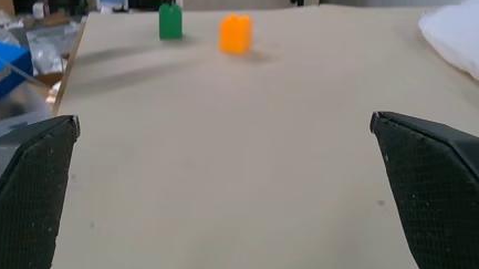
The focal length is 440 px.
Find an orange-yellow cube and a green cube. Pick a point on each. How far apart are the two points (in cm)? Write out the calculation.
Orange-yellow cube: pixel (237, 28), depth: about 53.6 cm
Green cube: pixel (170, 11), depth: about 56.5 cm
Difference in the image plane: about 8.8 cm
Depth difference = 56.5 - 53.6 = 2.9 cm
Distance = sqrt(difference in the image plane^2 + depth difference^2) = sqrt(8.8^2 + 2.9^2) = 9.3 cm
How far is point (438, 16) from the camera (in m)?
0.602
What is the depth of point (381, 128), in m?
0.104
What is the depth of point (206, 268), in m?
0.245
